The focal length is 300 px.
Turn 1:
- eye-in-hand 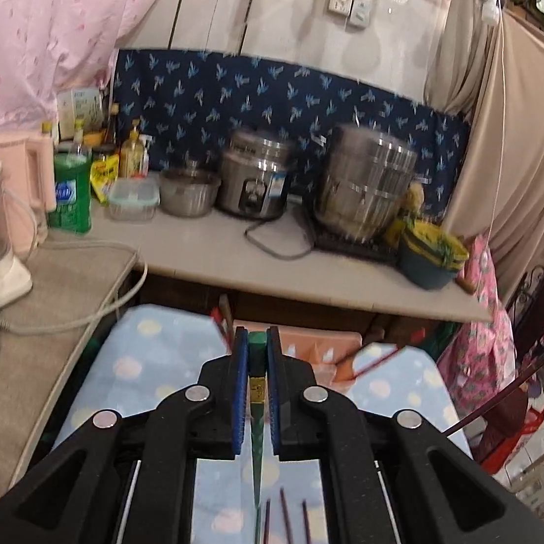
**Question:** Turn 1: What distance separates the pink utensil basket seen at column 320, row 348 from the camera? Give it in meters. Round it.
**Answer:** That's 0.41 m.

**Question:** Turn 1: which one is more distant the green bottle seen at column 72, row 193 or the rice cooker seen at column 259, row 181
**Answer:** The more distant is the rice cooker.

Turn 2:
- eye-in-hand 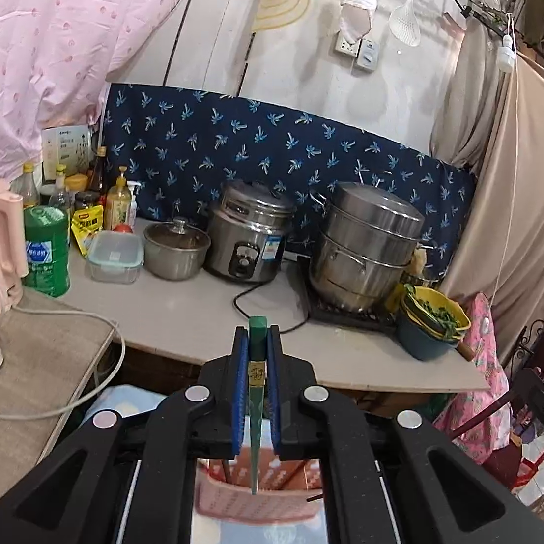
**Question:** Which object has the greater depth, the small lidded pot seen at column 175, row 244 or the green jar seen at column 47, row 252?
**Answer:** Looks like the small lidded pot.

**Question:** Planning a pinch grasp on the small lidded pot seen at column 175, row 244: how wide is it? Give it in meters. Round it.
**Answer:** 0.17 m

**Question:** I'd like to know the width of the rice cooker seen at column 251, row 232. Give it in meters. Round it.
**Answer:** I'd put it at 0.22 m.

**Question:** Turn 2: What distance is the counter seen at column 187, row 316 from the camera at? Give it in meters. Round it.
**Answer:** About 0.69 m.

